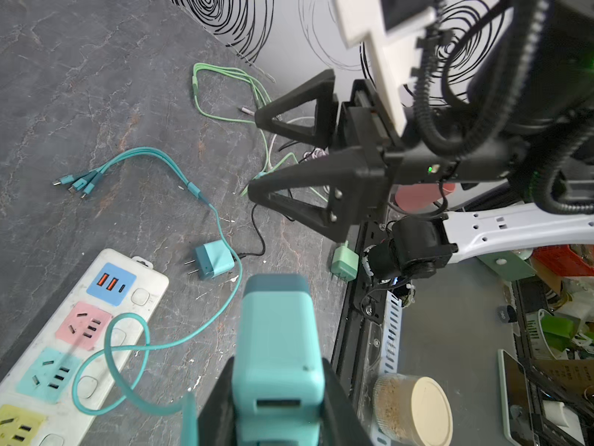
> Can you tell how far the spot at pixel <571, 23> is from the camera (inches)? A rough figure will do.
5in
> The teal plug @ <278, 339>: less than 2in from camera?
nope
> Need depth of the USB port @ <278, 403> from the camera. (in inches) A rough figure will do.
3in
> what depth is the spot at pixel <138, 18> at
(in inches) A rough figure will do.
17in
> Quick check: how far is the spot at pixel <115, 228> from the USB port @ <278, 403> (inches)? A rough figure will do.
13in
> Quick one: depth of the spot at pixel <516, 149> (inches)? A rough figure will do.
8in
> How much extra distance from the camera does the spot at pixel <177, 252> have compared with the spot at pixel <139, 329> (inches)? A rough figure will do.
3in
> Say the depth of the spot at pixel <115, 228>. (in inches) A rough figure will do.
12in
